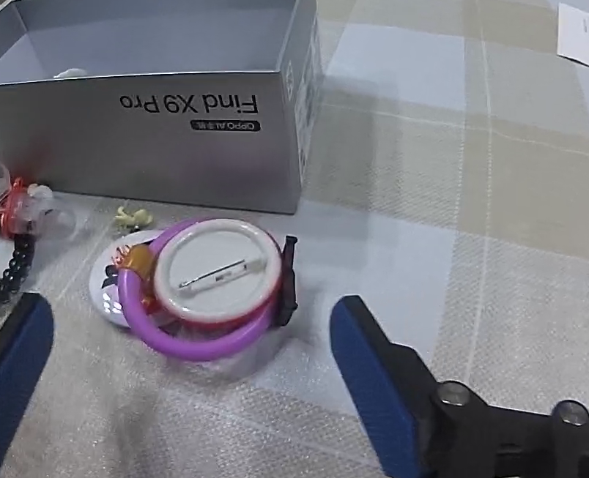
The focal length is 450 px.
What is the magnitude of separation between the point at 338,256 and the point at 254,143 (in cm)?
5.0

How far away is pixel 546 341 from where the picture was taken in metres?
0.135

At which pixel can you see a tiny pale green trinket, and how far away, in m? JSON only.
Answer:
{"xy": [133, 217], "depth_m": 0.168}

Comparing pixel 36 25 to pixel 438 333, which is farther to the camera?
pixel 36 25

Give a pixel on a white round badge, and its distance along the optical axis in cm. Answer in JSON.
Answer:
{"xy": [221, 274], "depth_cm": 14.2}

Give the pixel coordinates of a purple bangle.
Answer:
(203, 333)

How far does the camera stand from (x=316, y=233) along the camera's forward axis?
0.169 metres

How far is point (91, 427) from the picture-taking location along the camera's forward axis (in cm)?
12.6

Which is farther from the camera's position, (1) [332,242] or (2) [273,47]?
(2) [273,47]

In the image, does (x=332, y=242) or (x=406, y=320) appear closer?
(x=406, y=320)

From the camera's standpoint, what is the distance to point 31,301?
0.309ft

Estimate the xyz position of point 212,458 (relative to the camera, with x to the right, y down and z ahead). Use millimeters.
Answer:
(-21, 66, 121)

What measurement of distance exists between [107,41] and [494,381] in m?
0.249

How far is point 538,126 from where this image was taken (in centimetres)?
19.5

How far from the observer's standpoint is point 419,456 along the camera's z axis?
7.0 cm

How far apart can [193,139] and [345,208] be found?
6.4cm

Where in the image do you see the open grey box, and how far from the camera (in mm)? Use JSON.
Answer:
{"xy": [122, 121], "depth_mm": 145}

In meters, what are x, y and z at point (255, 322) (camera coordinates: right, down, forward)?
(-0.011, 0.025, 0.133)

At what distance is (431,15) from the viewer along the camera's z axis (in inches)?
10.36

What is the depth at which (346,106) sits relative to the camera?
21.1 cm

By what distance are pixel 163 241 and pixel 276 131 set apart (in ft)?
0.174
